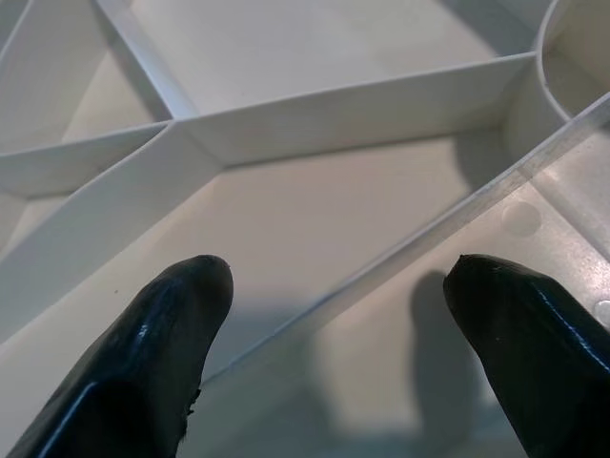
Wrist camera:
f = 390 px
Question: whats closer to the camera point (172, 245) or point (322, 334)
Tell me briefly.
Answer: Comparing point (172, 245) and point (322, 334), the smaller distance from the camera belongs to point (322, 334).

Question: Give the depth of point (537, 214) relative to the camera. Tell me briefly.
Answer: The z-distance from the camera to point (537, 214) is 11.4 cm.

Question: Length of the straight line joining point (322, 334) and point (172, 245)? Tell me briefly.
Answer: The straight-line distance between point (322, 334) and point (172, 245) is 7.2 cm.

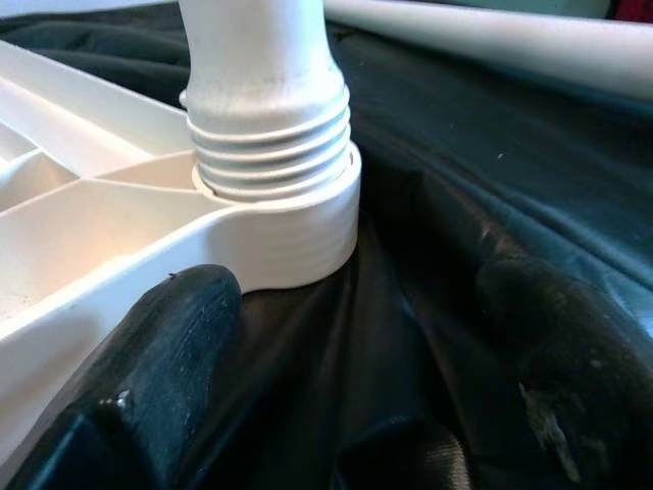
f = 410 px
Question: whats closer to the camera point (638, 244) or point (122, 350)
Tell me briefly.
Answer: Comparing point (638, 244) and point (122, 350), the smaller distance from the camera belongs to point (122, 350).

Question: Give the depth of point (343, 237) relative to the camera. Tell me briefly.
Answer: The z-distance from the camera to point (343, 237) is 14.7 cm.

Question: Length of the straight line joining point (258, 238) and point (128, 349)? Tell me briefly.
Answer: The straight-line distance between point (258, 238) and point (128, 349) is 7.3 cm.

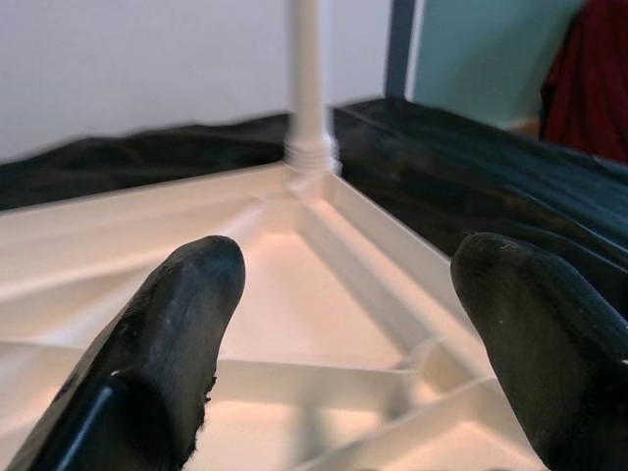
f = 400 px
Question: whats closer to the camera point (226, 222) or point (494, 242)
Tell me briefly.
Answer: Comparing point (226, 222) and point (494, 242), the smaller distance from the camera belongs to point (494, 242).

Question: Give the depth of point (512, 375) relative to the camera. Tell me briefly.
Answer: The z-distance from the camera to point (512, 375) is 7.8 cm.

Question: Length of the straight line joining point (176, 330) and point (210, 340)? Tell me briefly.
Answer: The straight-line distance between point (176, 330) and point (210, 340) is 1.7 cm.

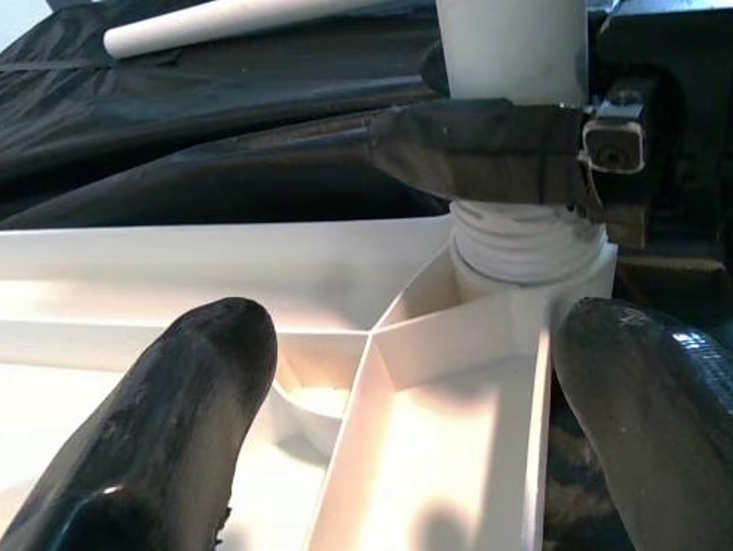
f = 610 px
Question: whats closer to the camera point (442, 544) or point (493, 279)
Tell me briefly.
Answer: Comparing point (442, 544) and point (493, 279), the smaller distance from the camera belongs to point (442, 544).

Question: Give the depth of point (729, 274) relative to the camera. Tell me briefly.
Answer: The z-distance from the camera to point (729, 274) is 18.6 cm.

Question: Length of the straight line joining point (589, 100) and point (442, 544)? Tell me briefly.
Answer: The straight-line distance between point (589, 100) and point (442, 544) is 11.3 cm.

